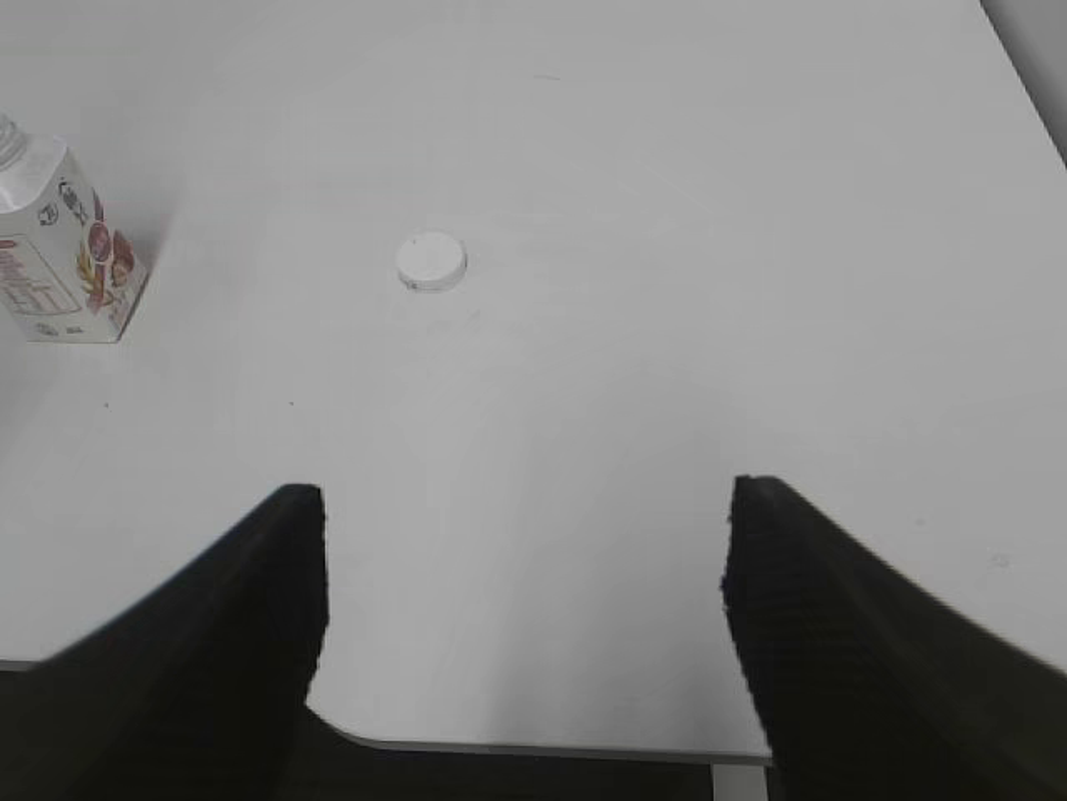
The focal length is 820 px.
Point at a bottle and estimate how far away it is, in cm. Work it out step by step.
Position in the image: (72, 274)
Opposite edges: (73, 159), (73, 341)
Apparent size = 341 - 159 = 182 px
True size ≈ 9.2 cm
Distance from the camera = focal length · true size / apparent size = 820 · 9.2 / 182 = 41.5 cm
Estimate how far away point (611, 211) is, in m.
0.47
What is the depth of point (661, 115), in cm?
51.9
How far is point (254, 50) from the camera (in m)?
0.57
